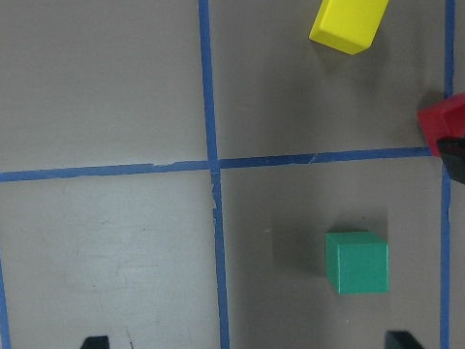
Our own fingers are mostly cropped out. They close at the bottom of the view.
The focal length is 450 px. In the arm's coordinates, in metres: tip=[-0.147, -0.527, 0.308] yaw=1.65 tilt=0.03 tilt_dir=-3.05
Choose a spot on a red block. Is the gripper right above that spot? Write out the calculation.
Red block: pixel (463, 114)
Spot straight below the gripper: (223, 210)
Gap right in the picture ≈ 0.218 m
Gap up in the picture ≈ 0.092 m
Picture right, in the arm's axes = (cos(yaw), sin(yaw)) = (cos(1.65), sin(1.65)) = (-0.079, 0.997)
Picture up, in the arm's axes = (-sin(yaw), cos(yaw)) = (-0.997, -0.079)
Move = gap right × picture right + gap up × picture up = 0.218 × (-0.079, 0.997) + 0.092 × (-0.997, -0.079) = (-0.109, 0.210) m
New position = tip + move = (-0.147, -0.527) + (-0.109, 0.210) = (-0.256, -0.317) m
Distance to move = √((-0.109)² + 0.210²) = 0.237 m
Lined up (within 0.02 m)? 0.237 ≥ 0.02, so no
